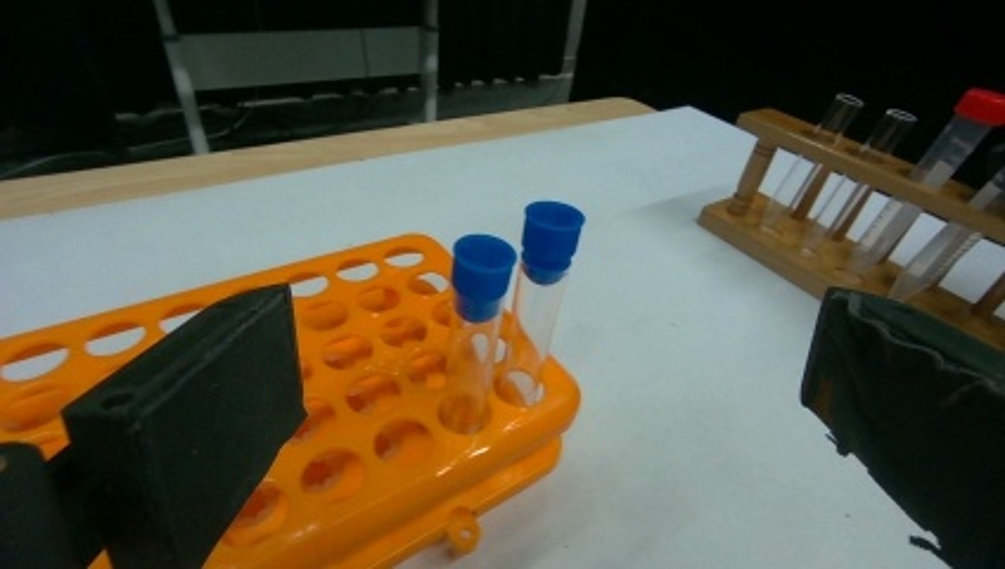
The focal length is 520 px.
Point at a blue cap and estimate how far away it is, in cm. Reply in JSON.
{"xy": [482, 254], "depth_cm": 13.1}
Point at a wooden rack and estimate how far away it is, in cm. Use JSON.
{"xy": [731, 216], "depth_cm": 37.2}
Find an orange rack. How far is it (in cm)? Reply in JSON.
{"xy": [378, 487], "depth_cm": 14.8}
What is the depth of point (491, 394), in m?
0.178
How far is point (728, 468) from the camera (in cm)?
22.3
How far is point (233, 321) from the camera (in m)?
0.072
